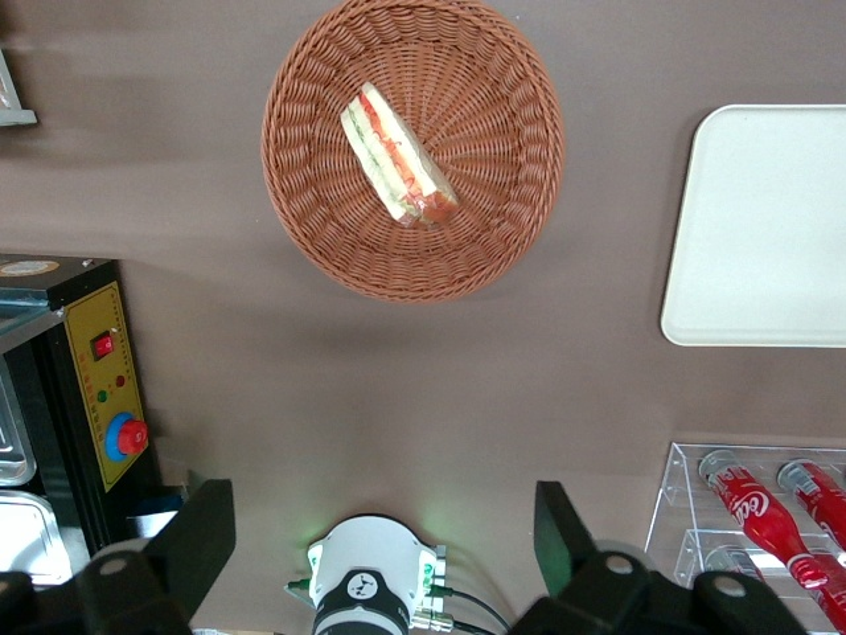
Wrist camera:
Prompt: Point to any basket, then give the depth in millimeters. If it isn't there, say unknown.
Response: (331, 238), 555 mm

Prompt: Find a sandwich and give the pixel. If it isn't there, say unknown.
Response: (397, 158)

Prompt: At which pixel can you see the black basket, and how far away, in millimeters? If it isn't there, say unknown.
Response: unknown

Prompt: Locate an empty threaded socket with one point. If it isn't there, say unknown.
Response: unknown

